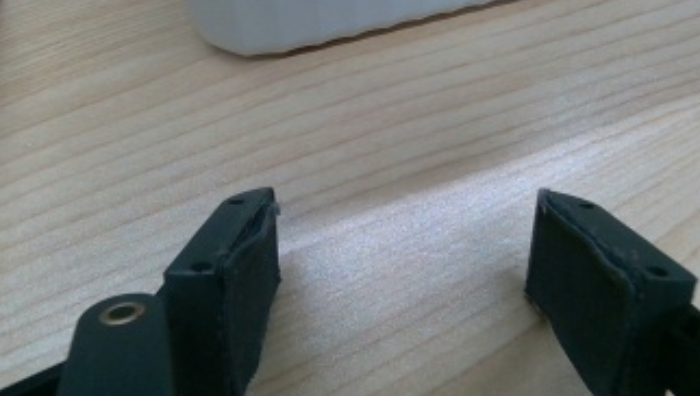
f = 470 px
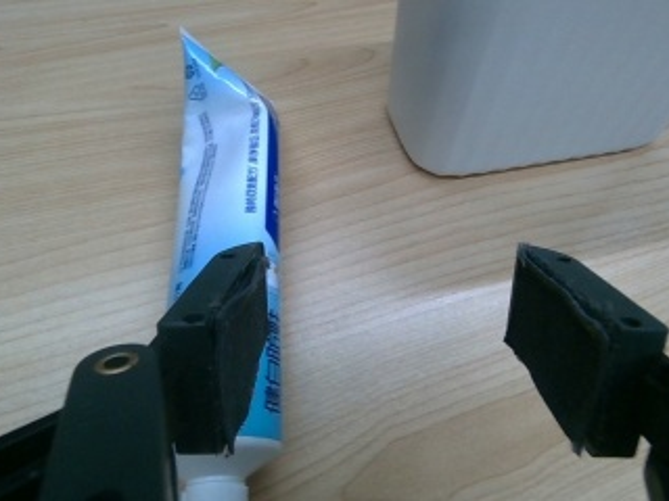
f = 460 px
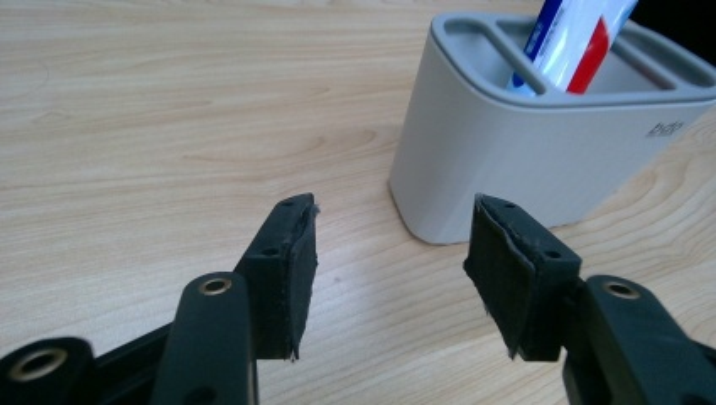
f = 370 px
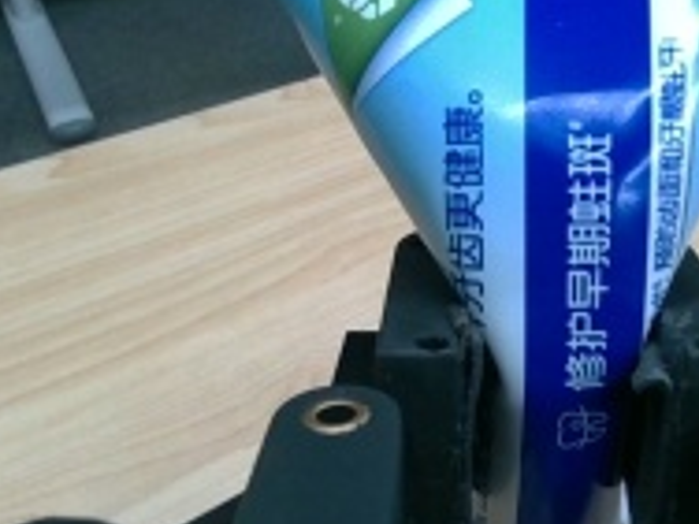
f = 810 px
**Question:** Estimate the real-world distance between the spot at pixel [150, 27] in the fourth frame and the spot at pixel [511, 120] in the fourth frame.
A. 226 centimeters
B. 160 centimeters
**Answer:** B

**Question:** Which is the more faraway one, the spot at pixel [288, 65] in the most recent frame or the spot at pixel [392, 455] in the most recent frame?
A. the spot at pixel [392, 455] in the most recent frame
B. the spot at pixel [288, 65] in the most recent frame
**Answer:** B

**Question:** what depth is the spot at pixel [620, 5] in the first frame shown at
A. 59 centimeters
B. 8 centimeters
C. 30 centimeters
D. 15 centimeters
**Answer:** D

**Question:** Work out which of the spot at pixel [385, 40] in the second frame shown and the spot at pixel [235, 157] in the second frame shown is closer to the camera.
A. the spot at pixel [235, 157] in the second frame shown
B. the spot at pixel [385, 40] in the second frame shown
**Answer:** A

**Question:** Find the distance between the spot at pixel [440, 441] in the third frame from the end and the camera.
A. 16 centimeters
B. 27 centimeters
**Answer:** A

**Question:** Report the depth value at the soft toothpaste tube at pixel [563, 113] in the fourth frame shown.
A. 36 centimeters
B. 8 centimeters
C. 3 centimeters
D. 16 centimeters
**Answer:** B

